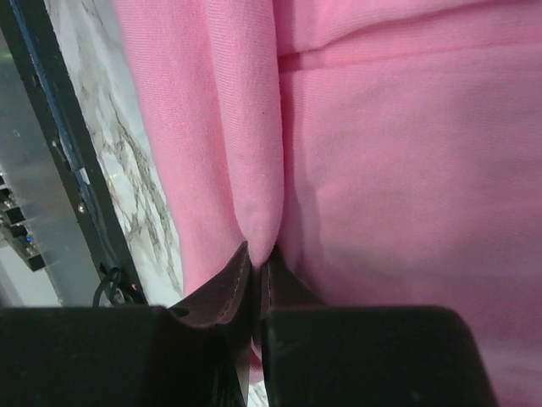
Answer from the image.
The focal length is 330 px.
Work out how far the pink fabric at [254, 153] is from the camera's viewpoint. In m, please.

0.107m.

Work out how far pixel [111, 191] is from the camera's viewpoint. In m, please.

0.278m.

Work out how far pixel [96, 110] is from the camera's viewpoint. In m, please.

0.237m.

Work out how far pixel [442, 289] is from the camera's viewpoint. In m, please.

0.097m.

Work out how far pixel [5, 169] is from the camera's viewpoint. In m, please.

0.608m.

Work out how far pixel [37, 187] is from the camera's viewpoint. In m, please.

0.474m.

